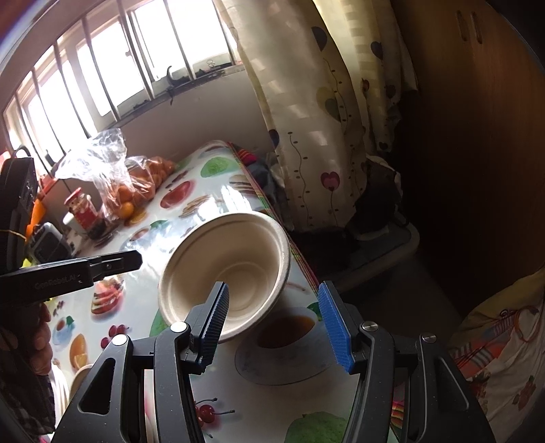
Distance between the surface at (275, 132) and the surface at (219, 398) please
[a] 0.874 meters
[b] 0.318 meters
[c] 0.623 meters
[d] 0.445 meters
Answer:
[d]
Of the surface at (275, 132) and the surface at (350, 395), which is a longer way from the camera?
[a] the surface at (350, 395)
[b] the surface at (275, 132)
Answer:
[b]
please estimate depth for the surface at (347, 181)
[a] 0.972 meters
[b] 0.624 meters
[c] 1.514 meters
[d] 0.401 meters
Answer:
[d]
